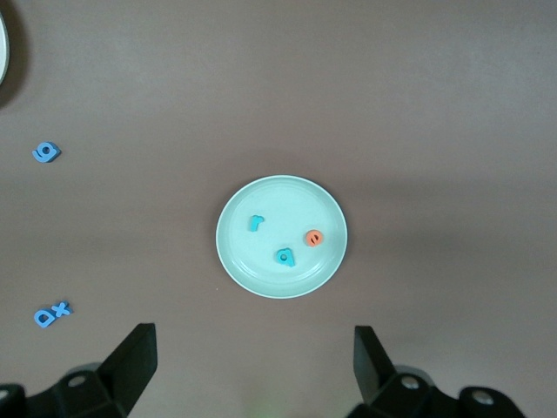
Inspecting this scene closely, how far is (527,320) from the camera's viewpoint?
580 millimetres

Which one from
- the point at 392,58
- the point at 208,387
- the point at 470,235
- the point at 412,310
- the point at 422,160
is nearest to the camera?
the point at 392,58

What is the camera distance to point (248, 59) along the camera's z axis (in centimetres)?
46.3

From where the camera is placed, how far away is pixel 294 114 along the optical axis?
1.587ft

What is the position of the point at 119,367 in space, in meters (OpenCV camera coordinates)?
(-0.055, 0.054, 0.115)

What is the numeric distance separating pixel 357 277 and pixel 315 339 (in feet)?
0.444

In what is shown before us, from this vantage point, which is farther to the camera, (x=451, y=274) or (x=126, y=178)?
(x=451, y=274)

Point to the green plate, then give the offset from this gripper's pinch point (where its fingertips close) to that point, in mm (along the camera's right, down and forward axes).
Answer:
(287, 198), offset (21, -77, 350)

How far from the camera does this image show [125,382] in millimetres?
119

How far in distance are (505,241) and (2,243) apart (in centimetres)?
80.6

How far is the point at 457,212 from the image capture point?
0.526 m

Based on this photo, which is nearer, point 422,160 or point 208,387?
point 422,160

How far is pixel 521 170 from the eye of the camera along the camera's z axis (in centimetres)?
50.9

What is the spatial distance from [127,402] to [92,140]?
46.2 centimetres

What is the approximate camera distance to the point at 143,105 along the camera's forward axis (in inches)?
18.78

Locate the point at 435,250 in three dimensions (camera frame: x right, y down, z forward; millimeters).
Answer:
(251, 65, 543)

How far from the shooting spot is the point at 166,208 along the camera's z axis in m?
0.519

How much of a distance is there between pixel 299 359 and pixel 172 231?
1.038 ft
